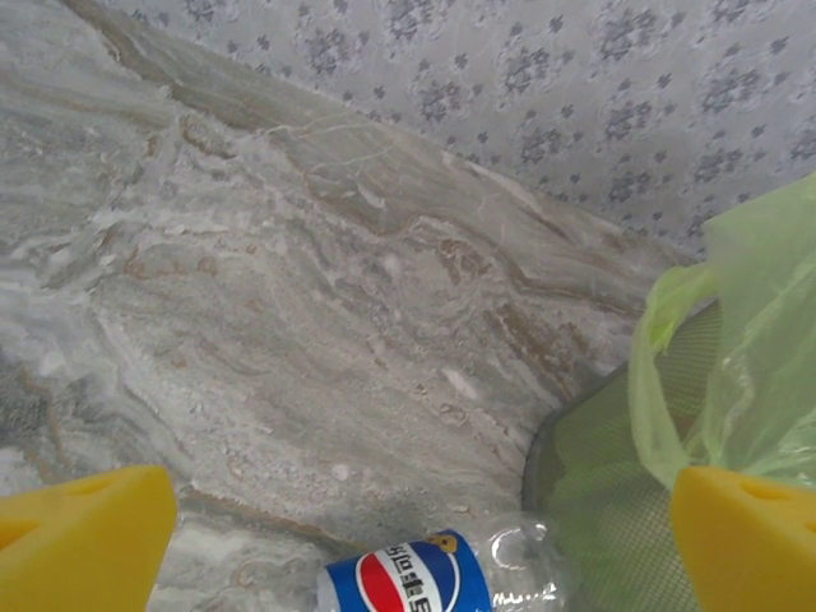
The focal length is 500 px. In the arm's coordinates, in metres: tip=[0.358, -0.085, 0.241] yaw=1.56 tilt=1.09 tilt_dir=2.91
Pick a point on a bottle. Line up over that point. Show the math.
Bottle: pixel (500, 564)
Spot straight below the gripper: (254, 591)
Gap right in the picture ≈ 0.137 m
Gap up in the picture ≈ 0.018 m
Picture right, in the arm's axes = (cos(yaw), sin(yaw)) = (cos(1.56), sin(1.56)) = (0.011, 1.000)
Picture up, in the arm's axes = (-sin(yaw), cos(yaw)) = (-1.000, 0.011)
Move = gap right × picture right + gap up × picture up = 0.137 × (0.011, 1.000) + 0.018 × (-1.000, 0.011) = (-0.016, 0.137) m
New position = tip + move = (0.358, -0.085) + (-0.016, 0.137) = (0.342, 0.052) m
Length of the move = √((-0.016)² + 0.137²) = 0.138 m
Lined up to begin with (within 0.02 m)? 0.138 ≥ 0.02, so no
